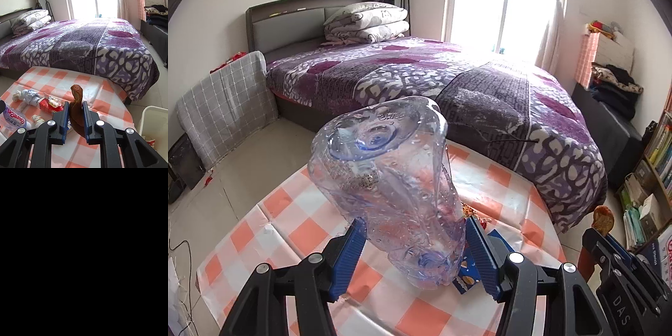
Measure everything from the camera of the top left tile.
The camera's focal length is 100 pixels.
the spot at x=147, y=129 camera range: 14.0 inches.
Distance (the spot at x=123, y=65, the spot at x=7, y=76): 49.9 inches.
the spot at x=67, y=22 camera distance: 52.1 inches.
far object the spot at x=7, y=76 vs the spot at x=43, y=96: The spot at x=7, y=76.
